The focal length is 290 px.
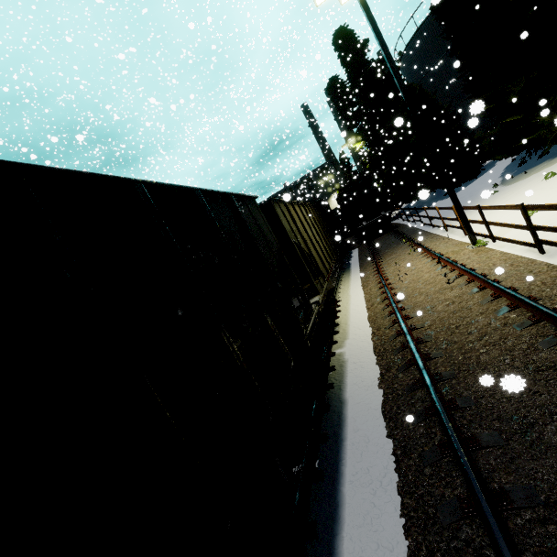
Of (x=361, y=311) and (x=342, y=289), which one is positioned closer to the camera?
(x=361, y=311)

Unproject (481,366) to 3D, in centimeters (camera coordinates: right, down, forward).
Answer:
(316, 136, 444)

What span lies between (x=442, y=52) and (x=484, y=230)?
20.1 metres

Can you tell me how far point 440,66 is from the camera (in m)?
23.1

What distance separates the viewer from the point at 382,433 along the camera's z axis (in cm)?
434

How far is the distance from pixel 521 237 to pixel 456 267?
2.16 metres

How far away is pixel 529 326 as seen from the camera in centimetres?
470

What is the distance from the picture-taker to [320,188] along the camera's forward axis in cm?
7050

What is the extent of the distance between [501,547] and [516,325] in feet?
12.4

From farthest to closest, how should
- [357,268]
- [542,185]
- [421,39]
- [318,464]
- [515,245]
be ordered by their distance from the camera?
1. [421,39]
2. [357,268]
3. [542,185]
4. [515,245]
5. [318,464]

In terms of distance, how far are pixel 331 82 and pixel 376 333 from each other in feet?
106

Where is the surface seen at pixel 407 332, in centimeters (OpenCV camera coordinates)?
(278, 114, 618)

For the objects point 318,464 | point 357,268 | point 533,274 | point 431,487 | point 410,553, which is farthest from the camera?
point 357,268

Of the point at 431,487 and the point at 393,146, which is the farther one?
the point at 393,146

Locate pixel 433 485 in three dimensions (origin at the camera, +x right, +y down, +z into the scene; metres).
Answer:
(1.73, 2.28, 3.19)

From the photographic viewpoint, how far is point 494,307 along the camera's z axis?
576 cm

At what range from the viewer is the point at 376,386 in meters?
5.52

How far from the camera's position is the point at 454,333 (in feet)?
18.4

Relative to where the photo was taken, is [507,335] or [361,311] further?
[361,311]

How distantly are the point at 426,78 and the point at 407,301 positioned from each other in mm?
26040

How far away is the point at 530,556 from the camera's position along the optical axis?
2257 mm

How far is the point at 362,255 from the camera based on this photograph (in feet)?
66.5

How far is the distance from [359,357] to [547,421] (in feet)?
12.3
